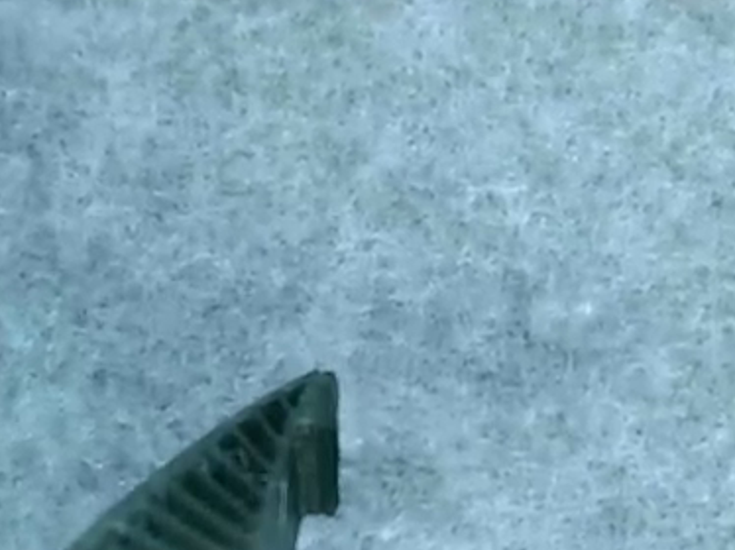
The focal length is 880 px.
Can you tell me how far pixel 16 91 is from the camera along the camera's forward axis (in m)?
0.163

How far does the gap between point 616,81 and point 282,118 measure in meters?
0.060

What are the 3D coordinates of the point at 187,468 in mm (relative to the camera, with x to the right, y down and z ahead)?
(-21, 22, 104)

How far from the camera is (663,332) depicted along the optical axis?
0.151m

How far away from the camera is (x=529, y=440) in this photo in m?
0.151

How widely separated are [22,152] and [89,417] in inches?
1.92

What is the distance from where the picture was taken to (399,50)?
0.158 meters

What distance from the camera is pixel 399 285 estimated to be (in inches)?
6.05

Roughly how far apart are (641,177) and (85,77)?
0.333ft

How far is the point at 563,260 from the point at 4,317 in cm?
9.8

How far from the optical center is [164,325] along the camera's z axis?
0.157 metres

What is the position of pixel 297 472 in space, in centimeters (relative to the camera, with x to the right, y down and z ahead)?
(-0.9, 2.5, 11.4)

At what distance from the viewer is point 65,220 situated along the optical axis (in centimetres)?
16.0

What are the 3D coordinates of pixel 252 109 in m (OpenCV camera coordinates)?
(-0.021, -0.030, 0.159)

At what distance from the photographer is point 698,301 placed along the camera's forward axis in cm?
15.1

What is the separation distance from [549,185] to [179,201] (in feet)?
0.214

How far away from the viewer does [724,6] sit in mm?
156

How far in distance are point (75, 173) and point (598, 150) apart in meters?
0.093
